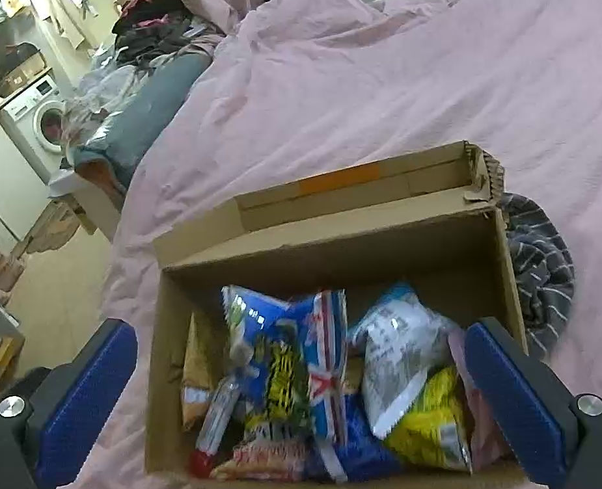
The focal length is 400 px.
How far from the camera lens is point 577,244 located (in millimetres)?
342

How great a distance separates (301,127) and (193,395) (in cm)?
50.1

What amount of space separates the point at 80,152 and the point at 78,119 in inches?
15.58

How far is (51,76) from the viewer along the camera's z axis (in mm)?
2400

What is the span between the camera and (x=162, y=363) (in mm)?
314

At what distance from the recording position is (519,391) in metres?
0.078

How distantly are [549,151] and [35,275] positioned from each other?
229.0 centimetres

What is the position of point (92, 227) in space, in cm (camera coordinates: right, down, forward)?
(-62.6, -3.9, 108.9)

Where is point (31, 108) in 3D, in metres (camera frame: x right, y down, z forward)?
(-1.885, -0.901, 2.214)

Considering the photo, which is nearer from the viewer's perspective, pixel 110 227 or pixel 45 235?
pixel 110 227

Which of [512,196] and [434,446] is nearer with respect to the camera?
[434,446]

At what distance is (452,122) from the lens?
0.541m

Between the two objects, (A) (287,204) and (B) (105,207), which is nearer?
(A) (287,204)

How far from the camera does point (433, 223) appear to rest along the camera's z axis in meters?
0.266

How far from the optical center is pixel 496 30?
2.283ft

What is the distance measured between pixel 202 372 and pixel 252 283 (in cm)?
9.2

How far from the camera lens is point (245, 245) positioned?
1.160 feet
